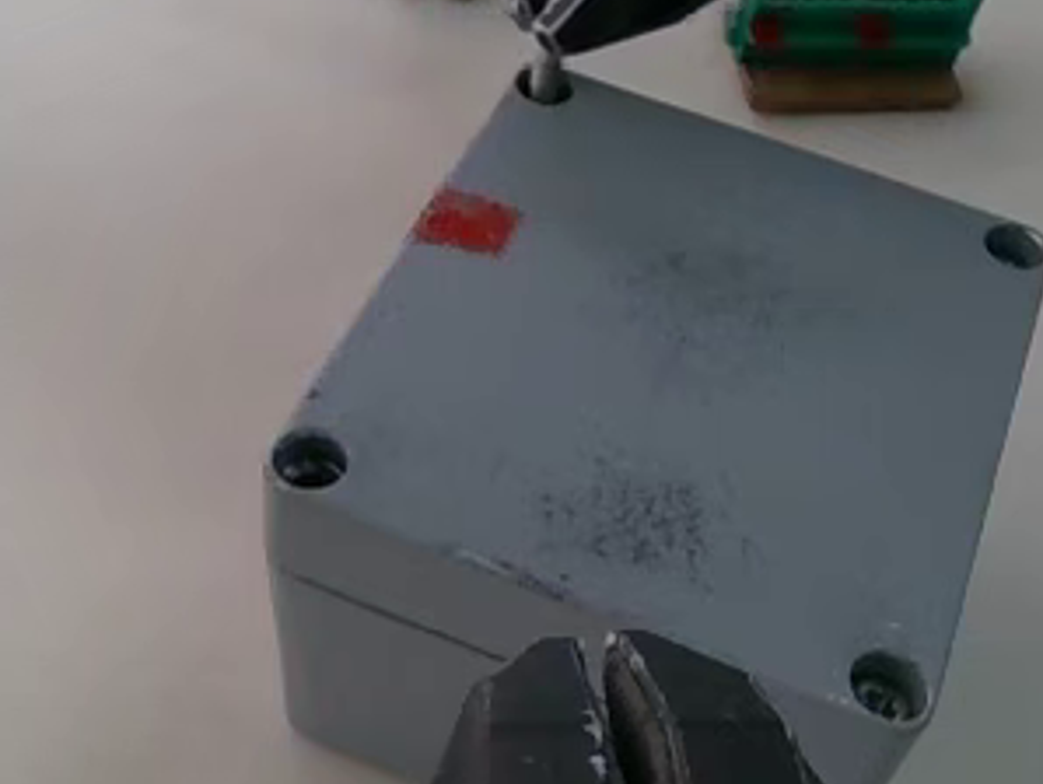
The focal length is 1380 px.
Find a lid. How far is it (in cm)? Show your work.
Pixel: (691, 404)
Edges: (365, 310), (984, 512)
Size in pixels = sqrt((984 - 365)^2 + (512 - 310)^2) = 651 px
Real size ≈ 6.5 cm
Depth = focal length * real size / size in pixels = 1380 * 6.5 / 651 = 13.8 cm
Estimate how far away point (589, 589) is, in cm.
12.4
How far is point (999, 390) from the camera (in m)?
0.143
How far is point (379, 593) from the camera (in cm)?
13.6
